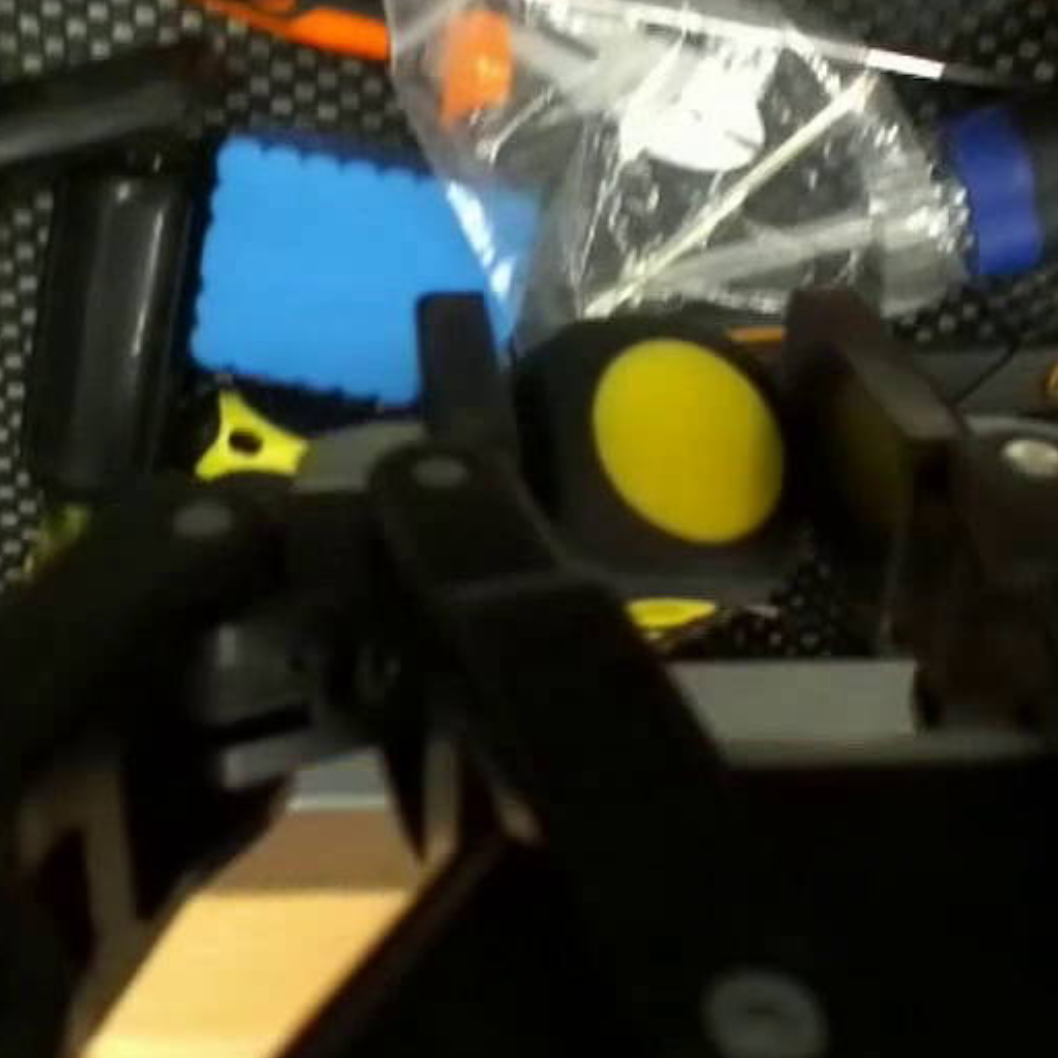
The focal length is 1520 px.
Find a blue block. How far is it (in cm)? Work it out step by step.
Position in the image: (339, 240)
Edges: (337, 393), (382, 164)
Size in pixels = √((382 - 337)² + (393 - 164)²) = 233 px
True size ≈ 4.8 cm
Distance from the camera = focal length · true size / size in pixels = 1520 · 4.8 / 233 = 31.3 cm
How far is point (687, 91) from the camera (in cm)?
27.6
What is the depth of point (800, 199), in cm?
27.9
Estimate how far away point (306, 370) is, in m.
0.306
